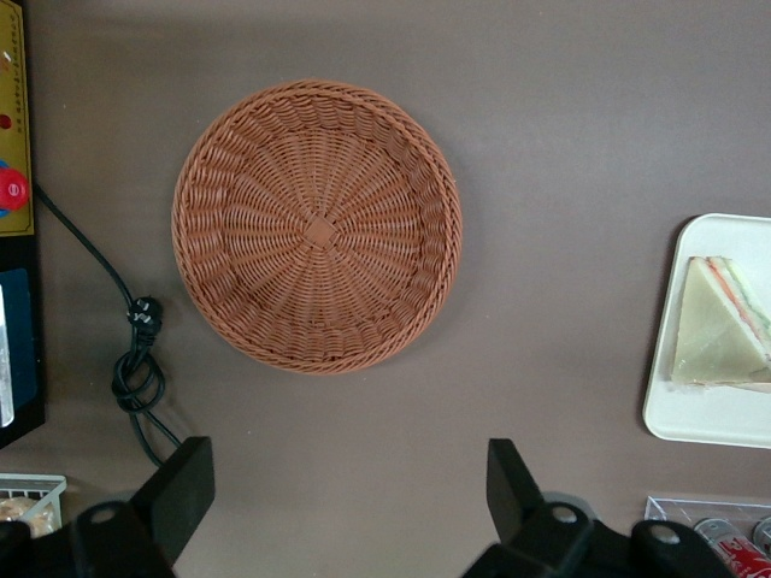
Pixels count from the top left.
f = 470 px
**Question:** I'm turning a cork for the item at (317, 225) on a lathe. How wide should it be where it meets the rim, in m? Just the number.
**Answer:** 0.27

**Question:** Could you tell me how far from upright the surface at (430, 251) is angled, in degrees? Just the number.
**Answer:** 32

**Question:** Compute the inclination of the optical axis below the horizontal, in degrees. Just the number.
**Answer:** 80

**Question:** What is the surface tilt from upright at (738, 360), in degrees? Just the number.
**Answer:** 7

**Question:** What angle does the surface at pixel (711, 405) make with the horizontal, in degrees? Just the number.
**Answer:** 2

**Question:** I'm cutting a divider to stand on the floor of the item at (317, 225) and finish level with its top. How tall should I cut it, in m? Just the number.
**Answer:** 0.05

